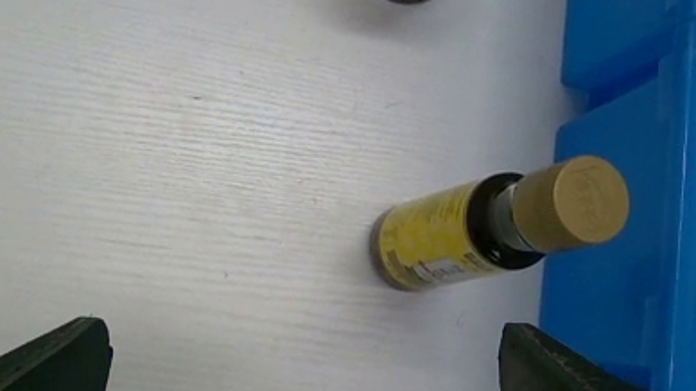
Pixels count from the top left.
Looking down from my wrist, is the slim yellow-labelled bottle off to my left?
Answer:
No
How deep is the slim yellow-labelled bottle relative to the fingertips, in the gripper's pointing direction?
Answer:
8.4 cm along the approach axis.
